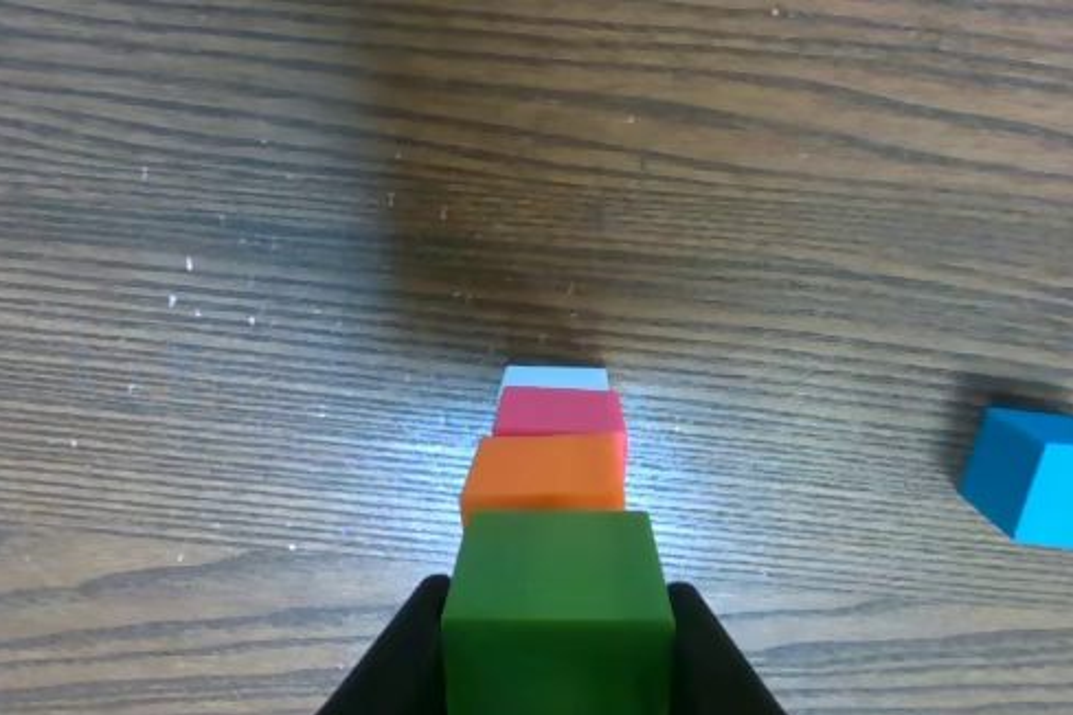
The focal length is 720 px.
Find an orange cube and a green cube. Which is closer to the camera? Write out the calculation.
Orange cube: at (536, 472), depth ≈ 11.8 cm
Green cube: at (556, 621), depth ≈ 7.9 cm
Compare the depths: 7.9 < 11.8
Closer to the camera: green cube
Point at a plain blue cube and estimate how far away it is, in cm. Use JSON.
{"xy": [1058, 474], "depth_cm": 16.5}
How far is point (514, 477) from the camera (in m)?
0.12
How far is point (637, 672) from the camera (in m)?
0.08
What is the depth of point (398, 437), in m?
0.19
